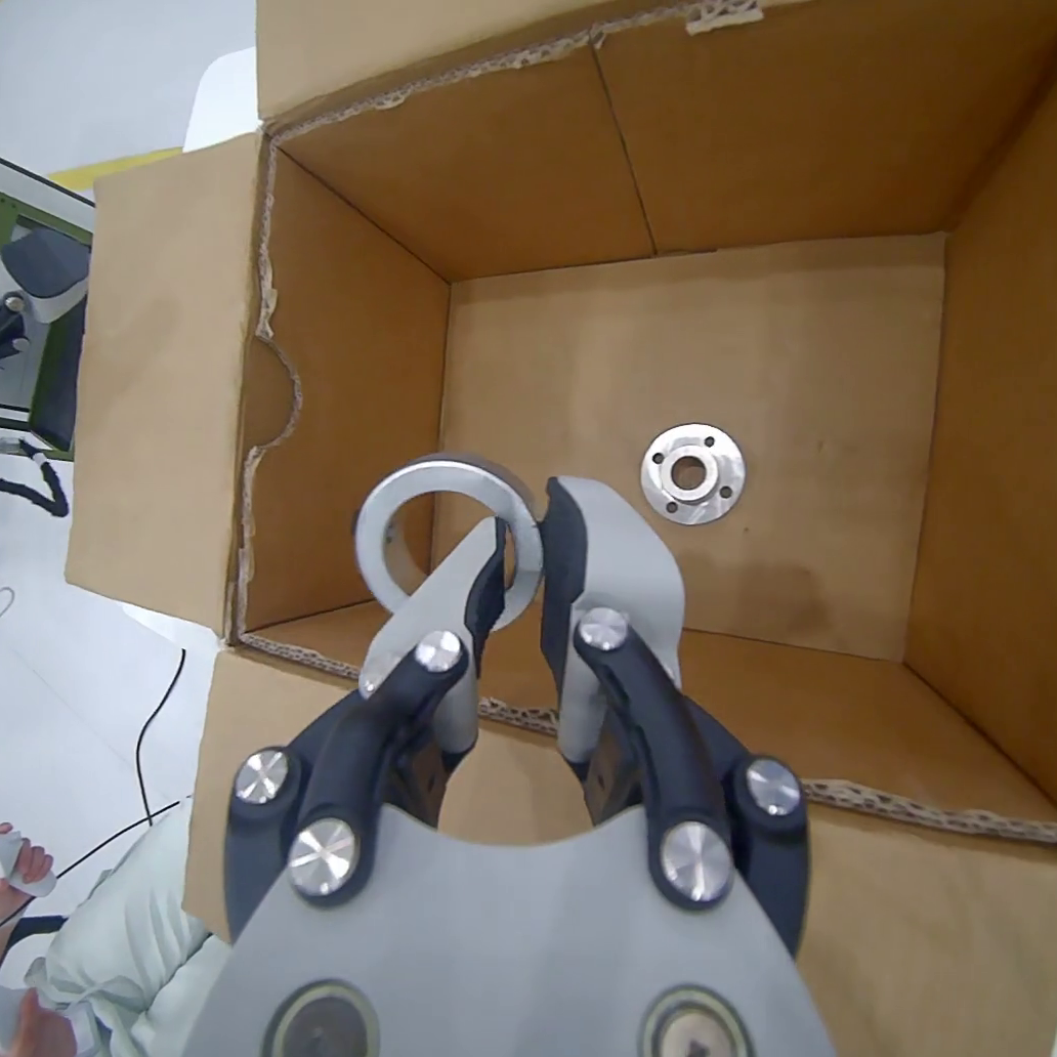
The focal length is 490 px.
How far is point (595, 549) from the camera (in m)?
0.095
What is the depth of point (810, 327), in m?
0.254
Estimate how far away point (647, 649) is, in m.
0.080
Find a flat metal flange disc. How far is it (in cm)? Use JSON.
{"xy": [690, 475], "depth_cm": 28.1}
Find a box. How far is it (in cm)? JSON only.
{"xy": [1018, 410], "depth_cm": 15.7}
